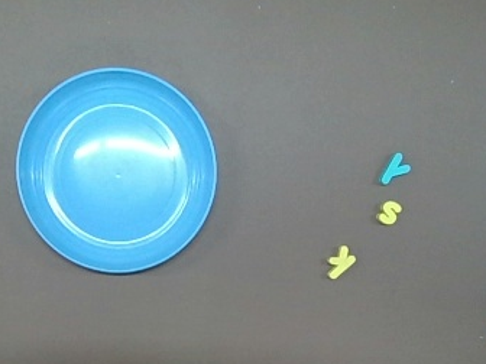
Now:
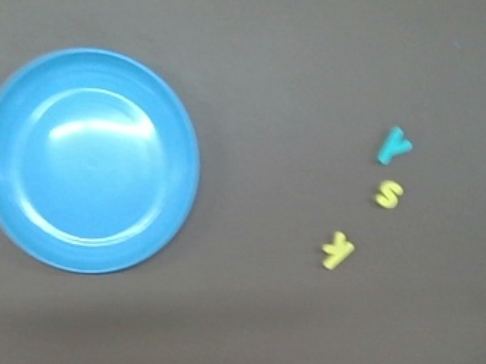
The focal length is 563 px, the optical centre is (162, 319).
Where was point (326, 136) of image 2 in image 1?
[333, 157]
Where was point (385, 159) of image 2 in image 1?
[386, 180]
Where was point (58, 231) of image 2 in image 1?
[85, 234]
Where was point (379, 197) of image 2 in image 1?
[380, 214]
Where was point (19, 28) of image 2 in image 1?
[59, 47]
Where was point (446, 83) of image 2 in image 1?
[442, 114]
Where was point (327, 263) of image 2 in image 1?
[331, 274]
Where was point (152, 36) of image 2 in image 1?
[179, 61]
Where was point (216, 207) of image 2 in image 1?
[230, 217]
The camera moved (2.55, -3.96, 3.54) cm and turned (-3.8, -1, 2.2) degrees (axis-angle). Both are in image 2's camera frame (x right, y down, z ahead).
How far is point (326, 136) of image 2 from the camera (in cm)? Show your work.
In image 1: (333, 157)
Lens distortion: small
Without the rotation = (333, 157) rotated by (3.8, 1, -2.2) degrees = (340, 108)
Shift in y = 108 - 136 = -28 px
Pixels from centre = 108 - 319 = -211 px
Depth = (focal length * move down - pixels from centre * move ahead) / shift = (563 * (-3.96) - (-211) * 3.54) / (-28) = (-2229.48 - (-746.94)) / (-28) = -1482.54 / (-28) = 52.9 cm
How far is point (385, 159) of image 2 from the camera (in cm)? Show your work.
In image 1: (386, 180)
Lens distortion: small
Without the rotation = (386, 180) rotated by (3.8, 1, -2.2) degrees = (396, 130)
Shift in y = 130 - 159 = -29 px
Pixels from centre = 130 - 319 = -189 px
Depth = (focal length * move down - pixels from centre * move ahead) / shift = (563 * (-3.96) - (-189) * 3.54) / (-29) = (-2229.48 - (-669.06)) / (-29) = -1560.42 / (-29) = 53.8 cm
